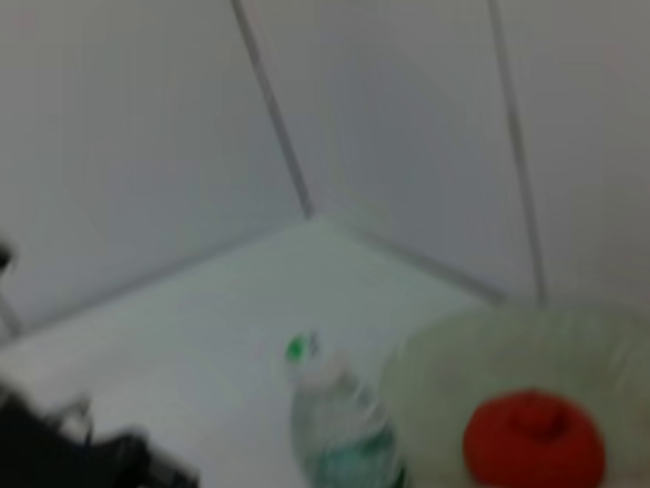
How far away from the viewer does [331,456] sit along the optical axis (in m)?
0.38

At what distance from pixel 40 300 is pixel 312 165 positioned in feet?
1.14

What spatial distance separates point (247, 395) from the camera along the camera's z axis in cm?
57.4

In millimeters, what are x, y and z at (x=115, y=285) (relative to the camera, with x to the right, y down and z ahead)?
(-247, 49, 800)

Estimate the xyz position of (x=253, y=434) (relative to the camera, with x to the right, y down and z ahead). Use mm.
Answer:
(-56, 150, 531)

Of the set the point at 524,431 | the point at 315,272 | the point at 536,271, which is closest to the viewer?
the point at 524,431

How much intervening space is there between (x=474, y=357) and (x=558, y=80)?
20.3 centimetres

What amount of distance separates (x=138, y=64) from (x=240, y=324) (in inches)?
11.77

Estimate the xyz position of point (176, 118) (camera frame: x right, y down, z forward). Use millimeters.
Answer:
(-167, -142, 760)

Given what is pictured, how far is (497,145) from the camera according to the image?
20.76 inches

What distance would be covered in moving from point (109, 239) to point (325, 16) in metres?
0.36

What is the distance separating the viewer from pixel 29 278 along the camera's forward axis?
754 mm

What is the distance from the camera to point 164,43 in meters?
0.73

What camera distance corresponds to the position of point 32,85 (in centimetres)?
68.4

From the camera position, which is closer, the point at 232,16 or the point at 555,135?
the point at 555,135

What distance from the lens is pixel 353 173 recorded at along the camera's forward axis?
0.74 meters

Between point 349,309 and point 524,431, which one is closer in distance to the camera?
point 524,431

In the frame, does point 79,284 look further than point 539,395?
Yes

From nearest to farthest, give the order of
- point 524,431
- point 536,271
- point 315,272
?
point 524,431 → point 536,271 → point 315,272

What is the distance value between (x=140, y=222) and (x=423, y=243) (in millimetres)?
330

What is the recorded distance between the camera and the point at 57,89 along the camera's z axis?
0.69 m

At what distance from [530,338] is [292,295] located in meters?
0.28

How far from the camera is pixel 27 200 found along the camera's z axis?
2.367ft
